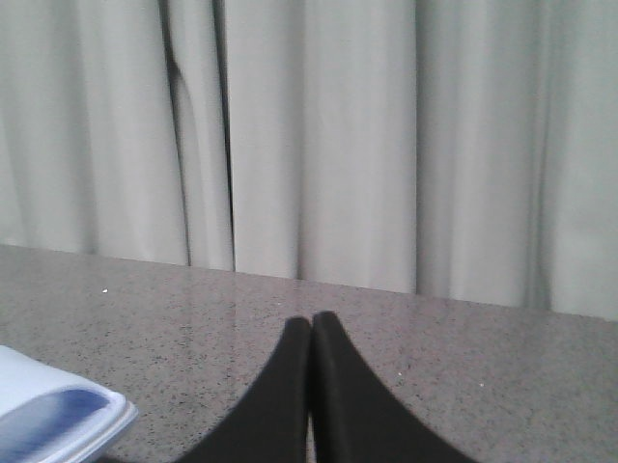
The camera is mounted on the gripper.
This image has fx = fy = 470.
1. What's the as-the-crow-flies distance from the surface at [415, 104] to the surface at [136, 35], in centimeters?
~39.2 centimeters.
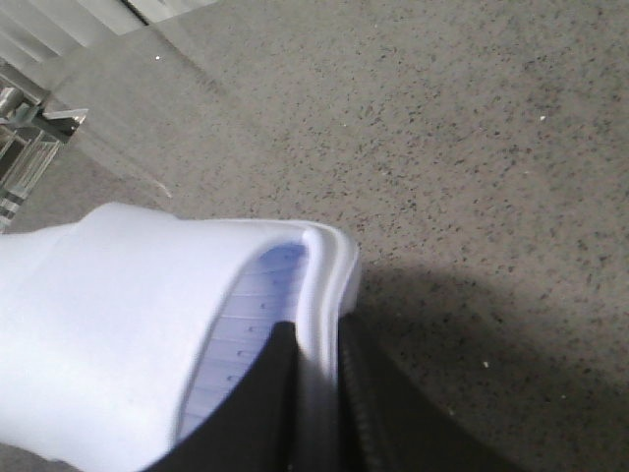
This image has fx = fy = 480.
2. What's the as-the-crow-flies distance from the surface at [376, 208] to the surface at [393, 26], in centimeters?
~18.1 centimeters.
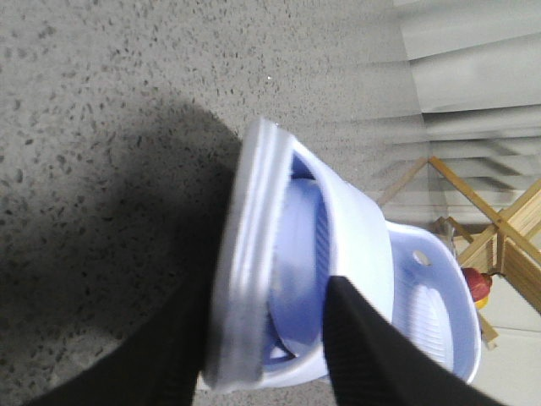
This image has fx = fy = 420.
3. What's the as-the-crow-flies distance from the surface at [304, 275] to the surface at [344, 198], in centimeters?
~3.1 centimeters.
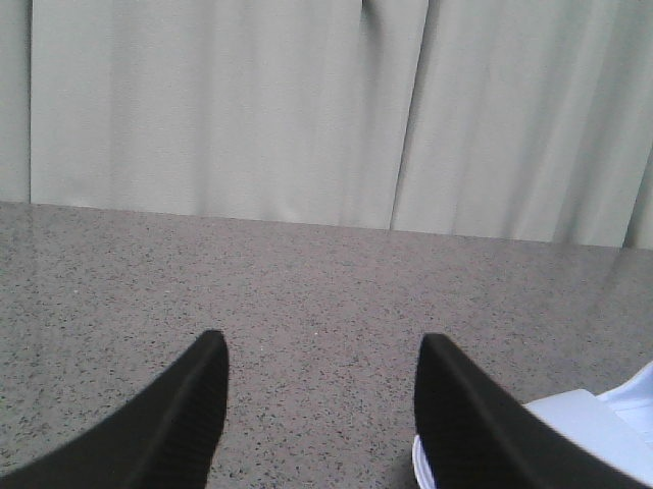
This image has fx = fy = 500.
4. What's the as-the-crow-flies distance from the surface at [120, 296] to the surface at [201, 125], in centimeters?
~23.7 centimeters.
